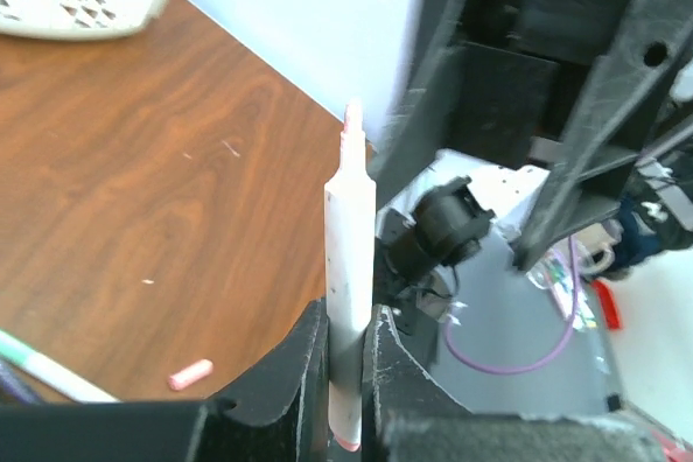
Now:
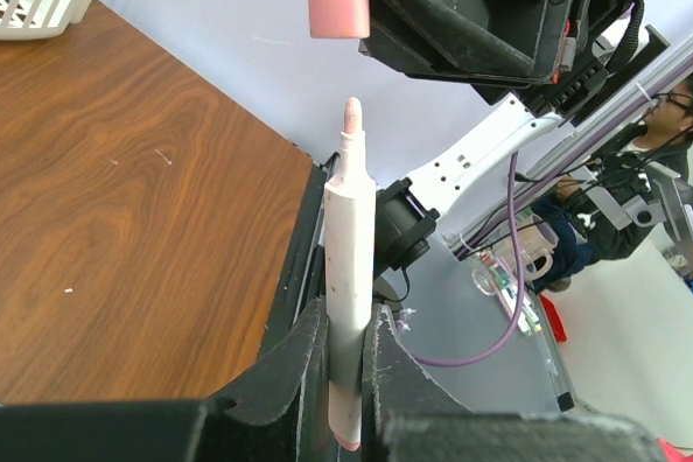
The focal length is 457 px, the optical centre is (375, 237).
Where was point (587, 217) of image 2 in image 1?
[654, 207]
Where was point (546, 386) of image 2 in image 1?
[594, 385]
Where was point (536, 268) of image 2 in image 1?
[593, 262]
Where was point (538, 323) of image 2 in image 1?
[592, 320]
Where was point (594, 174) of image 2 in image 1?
[666, 170]
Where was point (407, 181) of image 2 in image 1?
[467, 179]
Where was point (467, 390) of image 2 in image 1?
[513, 386]
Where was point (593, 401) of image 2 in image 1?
[643, 398]
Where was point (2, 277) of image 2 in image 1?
[94, 269]
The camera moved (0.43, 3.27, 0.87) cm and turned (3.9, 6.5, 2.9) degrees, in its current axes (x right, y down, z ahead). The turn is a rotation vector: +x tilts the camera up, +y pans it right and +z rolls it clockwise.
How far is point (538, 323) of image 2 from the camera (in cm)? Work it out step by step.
In image 1: (592, 320)
Lens distortion: small
Corrected for the turn = (592, 320) rotated by (-3.9, -6.5, -2.9) degrees = (538, 338)
Shift in y = 338 - 323 = 15 px
Pixels from centre = 338 - 237 = 101 px
Depth = (focal length × move down - pixels from centre × move ahead) / shift = (457 × 3.27 - 101 × 0.87) / 15 = (1494.39 - 87.87) / 15 = 1406.52 / 15 = 93.8 cm
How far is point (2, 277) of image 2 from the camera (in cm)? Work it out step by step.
In image 1: (94, 269)
Lens distortion: small
Corrected for the turn = (94, 269) rotated by (-3.9, -6.5, -2.9) degrees = (17, 321)
Shift in y = 321 - 277 = 44 px
Pixels from centre = 321 - 237 = 84 px
Depth = (focal length × move down - pixels from centre × move ahead) / shift = (457 × 3.27 - 84 × 0.87) / 44 = (1494.39 - 73.08) / 44 = 1421.31 / 44 = 32.3 cm
